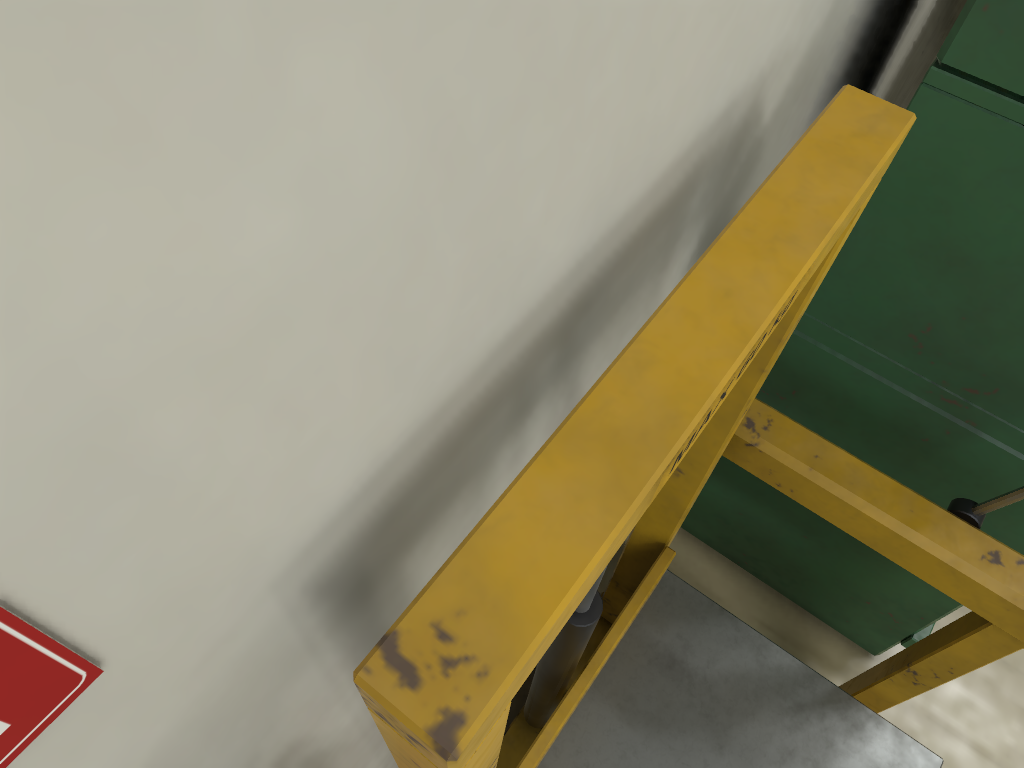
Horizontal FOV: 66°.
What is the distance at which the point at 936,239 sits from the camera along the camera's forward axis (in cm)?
93.8

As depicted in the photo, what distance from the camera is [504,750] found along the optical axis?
146.2 centimetres

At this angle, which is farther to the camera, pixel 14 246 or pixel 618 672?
pixel 618 672

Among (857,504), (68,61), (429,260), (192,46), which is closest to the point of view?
(68,61)

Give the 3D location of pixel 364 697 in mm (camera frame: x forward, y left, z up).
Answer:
(371, 70, -149)

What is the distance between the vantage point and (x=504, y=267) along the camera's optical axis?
0.43 meters

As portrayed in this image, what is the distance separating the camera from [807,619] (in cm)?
170.8

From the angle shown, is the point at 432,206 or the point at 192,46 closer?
the point at 192,46

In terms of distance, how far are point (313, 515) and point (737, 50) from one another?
446 mm

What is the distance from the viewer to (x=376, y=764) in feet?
2.98

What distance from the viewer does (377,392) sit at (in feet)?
1.26

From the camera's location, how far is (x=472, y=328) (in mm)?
441

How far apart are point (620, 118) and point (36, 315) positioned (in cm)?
34.4

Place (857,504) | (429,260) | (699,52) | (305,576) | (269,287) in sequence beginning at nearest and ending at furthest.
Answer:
(269,287), (429,260), (305,576), (699,52), (857,504)

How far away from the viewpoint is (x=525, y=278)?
1.532ft

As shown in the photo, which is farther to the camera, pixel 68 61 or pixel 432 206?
pixel 432 206

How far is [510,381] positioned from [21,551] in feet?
1.15

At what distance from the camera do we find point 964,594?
0.97 meters

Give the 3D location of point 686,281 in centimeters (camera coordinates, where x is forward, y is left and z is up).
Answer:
(48.7, -10.9, 6.4)

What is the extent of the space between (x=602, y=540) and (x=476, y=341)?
0.455ft

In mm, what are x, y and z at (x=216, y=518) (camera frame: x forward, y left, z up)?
(323, 122, -56)

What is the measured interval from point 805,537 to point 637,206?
45.13 inches

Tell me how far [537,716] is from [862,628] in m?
0.72
